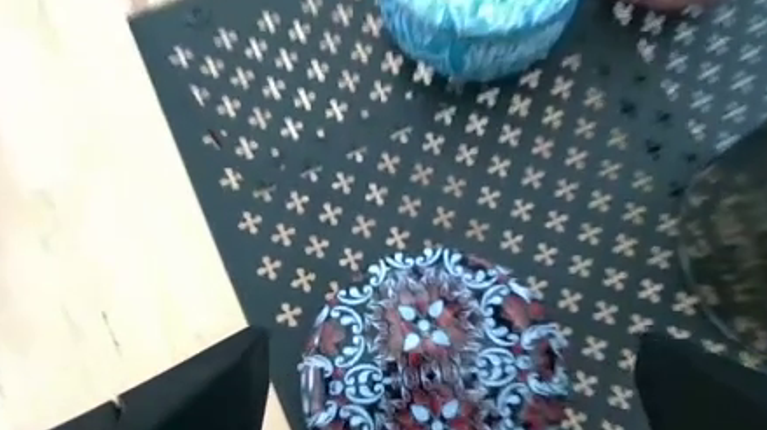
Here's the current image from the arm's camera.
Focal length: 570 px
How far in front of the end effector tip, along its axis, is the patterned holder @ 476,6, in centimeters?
7.1 centimeters forward.
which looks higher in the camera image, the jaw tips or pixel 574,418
In the camera image, the jaw tips appear higher than pixel 574,418.
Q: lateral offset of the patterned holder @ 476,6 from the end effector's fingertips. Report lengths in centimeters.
I'd say 0.8 centimeters right.
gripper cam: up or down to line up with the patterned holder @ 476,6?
Needs to go up.
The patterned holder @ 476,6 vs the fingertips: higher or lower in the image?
The patterned holder @ 476,6 is higher in the image.
